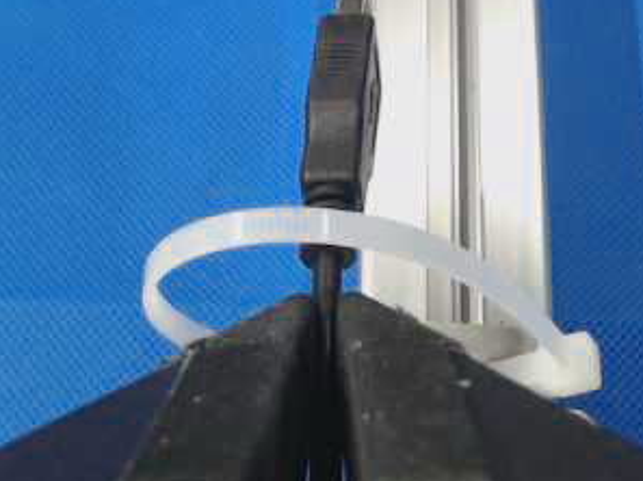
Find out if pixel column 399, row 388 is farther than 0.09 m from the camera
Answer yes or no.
yes
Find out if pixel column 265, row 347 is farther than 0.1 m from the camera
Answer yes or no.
yes
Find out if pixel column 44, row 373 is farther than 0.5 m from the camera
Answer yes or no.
no
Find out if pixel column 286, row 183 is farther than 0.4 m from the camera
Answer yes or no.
no
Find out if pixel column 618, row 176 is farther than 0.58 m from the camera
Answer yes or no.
no
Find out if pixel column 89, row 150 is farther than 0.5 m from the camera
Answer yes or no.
no
